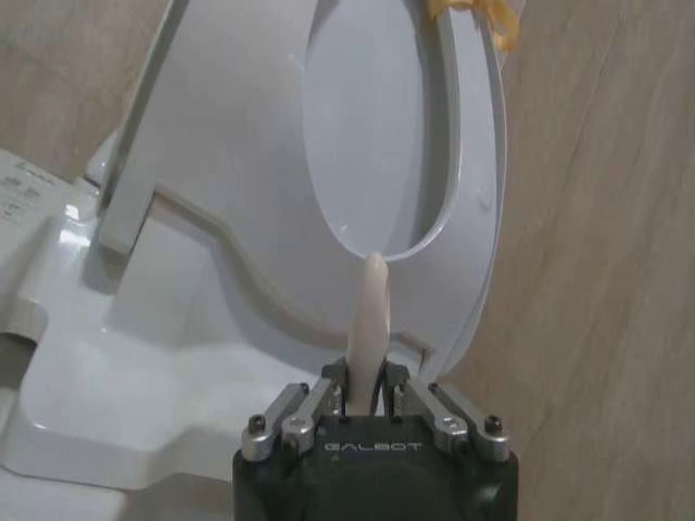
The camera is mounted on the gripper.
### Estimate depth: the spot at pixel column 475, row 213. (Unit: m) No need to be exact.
0.41 m.

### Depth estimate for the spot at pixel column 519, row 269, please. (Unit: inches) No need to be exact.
29 in.

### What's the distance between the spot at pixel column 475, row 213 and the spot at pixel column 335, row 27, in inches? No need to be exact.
9 in.

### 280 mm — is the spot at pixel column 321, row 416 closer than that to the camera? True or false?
True.

